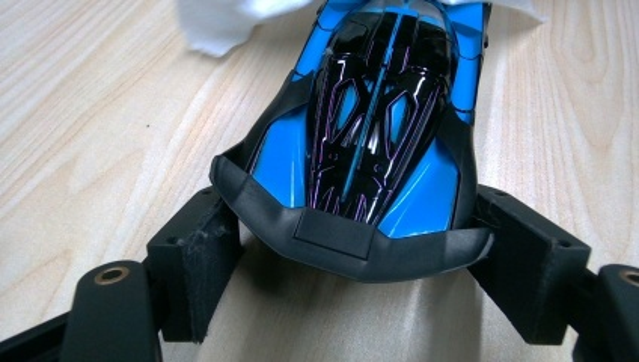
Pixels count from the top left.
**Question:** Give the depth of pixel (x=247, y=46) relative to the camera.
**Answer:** 6.0 in.

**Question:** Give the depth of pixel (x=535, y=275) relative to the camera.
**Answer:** 2.6 in.

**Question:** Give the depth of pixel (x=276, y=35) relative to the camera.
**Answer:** 6.2 in.

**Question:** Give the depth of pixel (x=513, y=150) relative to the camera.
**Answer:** 4.9 in.

